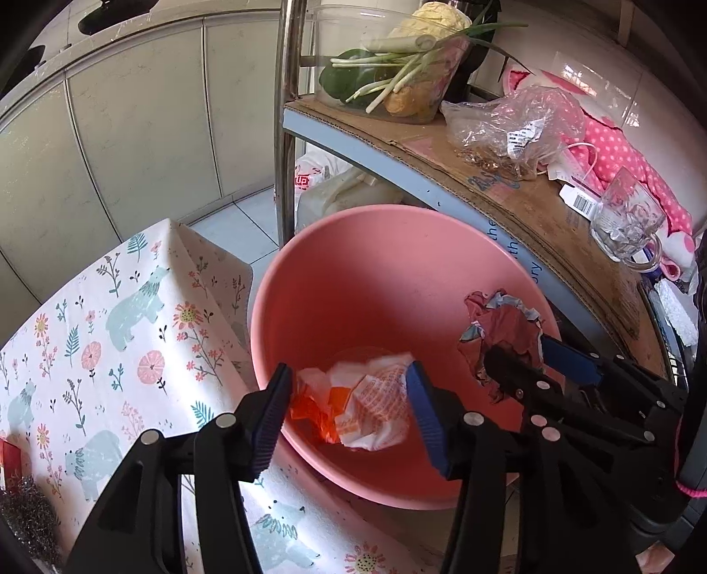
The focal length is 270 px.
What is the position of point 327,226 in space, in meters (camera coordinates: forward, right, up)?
(0.195, -0.018, 0.054)

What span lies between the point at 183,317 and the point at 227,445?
10.3 centimetres

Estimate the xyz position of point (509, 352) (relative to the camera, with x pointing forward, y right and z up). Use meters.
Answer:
(0.133, 0.088, -0.029)

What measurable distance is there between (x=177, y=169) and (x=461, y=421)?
2.992 ft

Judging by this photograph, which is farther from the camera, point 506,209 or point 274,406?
point 506,209

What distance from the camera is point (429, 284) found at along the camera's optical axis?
266mm

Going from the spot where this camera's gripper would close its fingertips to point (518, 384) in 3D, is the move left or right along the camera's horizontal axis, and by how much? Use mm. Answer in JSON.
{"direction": "right", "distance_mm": 81}

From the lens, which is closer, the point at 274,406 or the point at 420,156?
the point at 274,406

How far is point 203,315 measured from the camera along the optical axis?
0.15 metres

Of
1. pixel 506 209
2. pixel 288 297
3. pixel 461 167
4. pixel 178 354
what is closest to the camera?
pixel 178 354

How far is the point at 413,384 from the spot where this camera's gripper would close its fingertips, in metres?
0.03

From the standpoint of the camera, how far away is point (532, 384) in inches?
4.03

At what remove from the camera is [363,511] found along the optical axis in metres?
0.12

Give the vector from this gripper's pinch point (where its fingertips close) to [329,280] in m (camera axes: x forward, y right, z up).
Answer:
(0.091, -0.017, 0.051)

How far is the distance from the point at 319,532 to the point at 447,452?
0.251 ft

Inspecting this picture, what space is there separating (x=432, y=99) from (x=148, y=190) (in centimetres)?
79.3

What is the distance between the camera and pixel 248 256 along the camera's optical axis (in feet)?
2.65

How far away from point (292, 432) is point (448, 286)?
206 mm

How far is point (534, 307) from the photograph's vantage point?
0.19 m

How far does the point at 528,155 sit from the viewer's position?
0.660ft

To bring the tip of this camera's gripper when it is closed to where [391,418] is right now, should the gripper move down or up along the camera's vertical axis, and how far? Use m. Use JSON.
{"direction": "down", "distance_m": 0.019}

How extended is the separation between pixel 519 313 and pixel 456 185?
14.4 cm

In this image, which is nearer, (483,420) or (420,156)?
(483,420)

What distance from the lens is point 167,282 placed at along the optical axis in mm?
150

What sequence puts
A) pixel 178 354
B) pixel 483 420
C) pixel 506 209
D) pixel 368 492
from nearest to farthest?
pixel 483 420
pixel 368 492
pixel 178 354
pixel 506 209

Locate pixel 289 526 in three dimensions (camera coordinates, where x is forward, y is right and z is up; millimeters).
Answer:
(91, -29, -105)

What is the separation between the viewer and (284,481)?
0.335 feet
